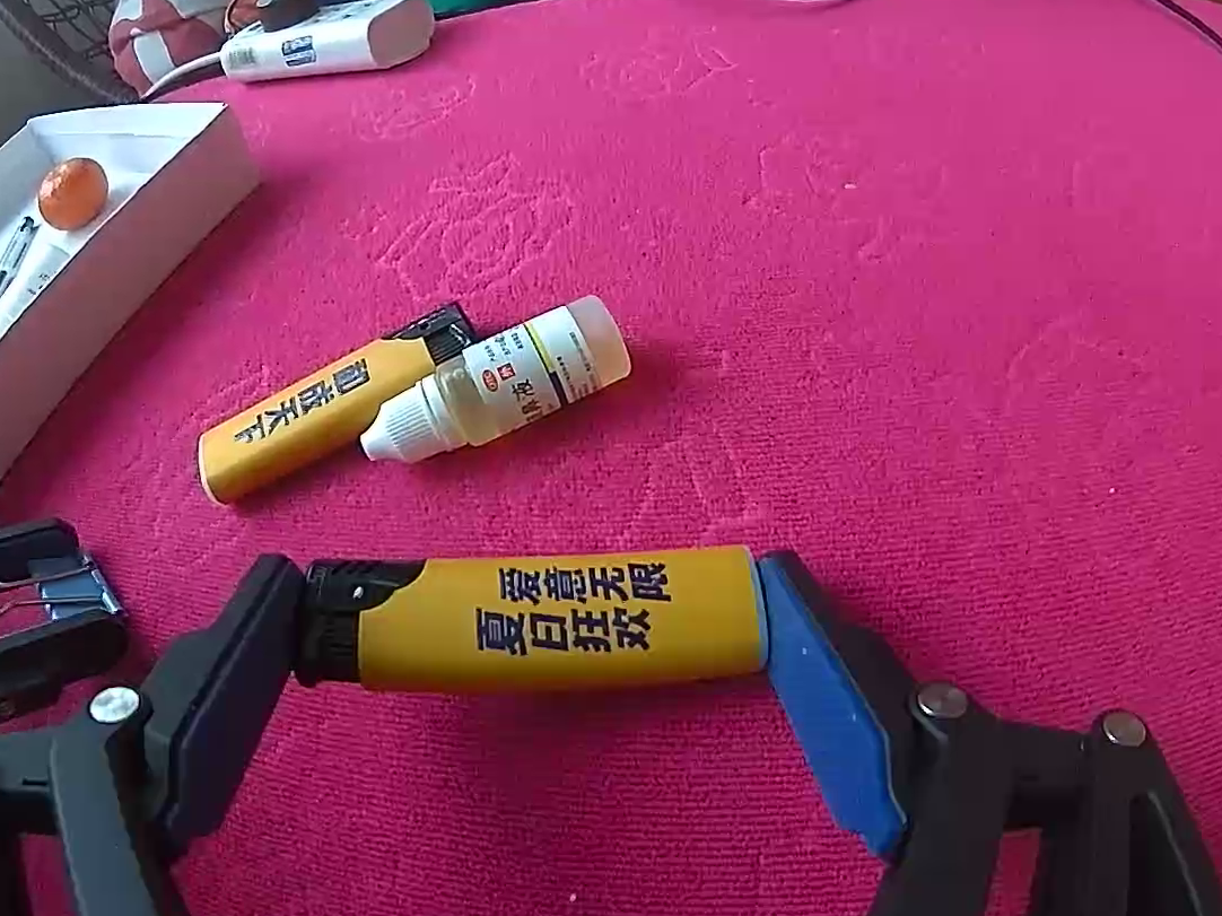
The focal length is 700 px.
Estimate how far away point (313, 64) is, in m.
0.333
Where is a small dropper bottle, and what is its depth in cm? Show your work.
Pixel: (561, 357)
Endpoints: (362, 447), (618, 330)
Apparent size = √((618 − 362)² + (447 − 330)²) = 281 px
Actual size ≈ 6.2 cm
Depth = focal length × actual size ÷ apparent size = 700 × 6.2 ÷ 281 = 15.4 cm
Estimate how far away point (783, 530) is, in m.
0.127
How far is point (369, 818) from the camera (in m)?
0.109
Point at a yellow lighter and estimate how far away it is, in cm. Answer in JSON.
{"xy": [535, 622], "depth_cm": 10.8}
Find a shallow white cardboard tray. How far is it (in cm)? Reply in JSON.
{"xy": [179, 163], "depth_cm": 23.8}
